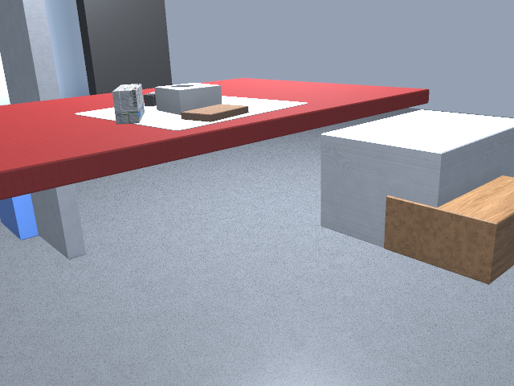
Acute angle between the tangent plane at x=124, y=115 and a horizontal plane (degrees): 90
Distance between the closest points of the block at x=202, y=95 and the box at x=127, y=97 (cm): 2.7
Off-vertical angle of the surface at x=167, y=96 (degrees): 0
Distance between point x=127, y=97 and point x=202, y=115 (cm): 11.2
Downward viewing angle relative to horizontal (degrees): 18
